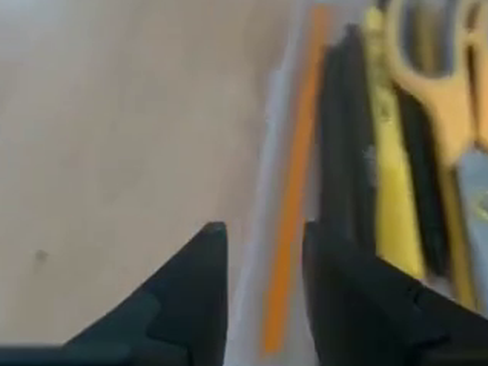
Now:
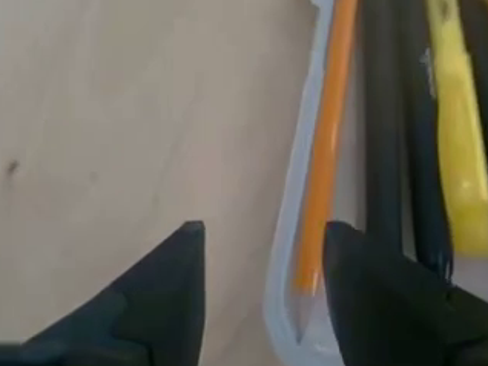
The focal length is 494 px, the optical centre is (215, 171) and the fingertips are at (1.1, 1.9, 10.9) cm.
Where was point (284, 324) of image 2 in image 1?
out of view
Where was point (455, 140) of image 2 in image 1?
[391, 222]
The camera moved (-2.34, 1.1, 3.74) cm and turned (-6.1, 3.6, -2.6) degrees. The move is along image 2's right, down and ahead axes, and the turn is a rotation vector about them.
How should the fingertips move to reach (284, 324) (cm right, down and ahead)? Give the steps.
Match in image 1: out of view, so can't triangulate
Depth by eye ≈ 11.7 cm
Right of the camera = (x - centre x) × depth / focal length = (284 - 215) × 11.7 / 494 = 1.6 cm
Down from the camera = (y - centre y) × depth / focal length = (324 - 171) × 11.7 / 494 = 3.6 cm
Offset = (right, down, depth) - fingertips = (1.6, 3.6, 11.7) - (1.1, 1.9, 10.9) = (0.5, 1.7, 0.8) cm
Between the fingers? no
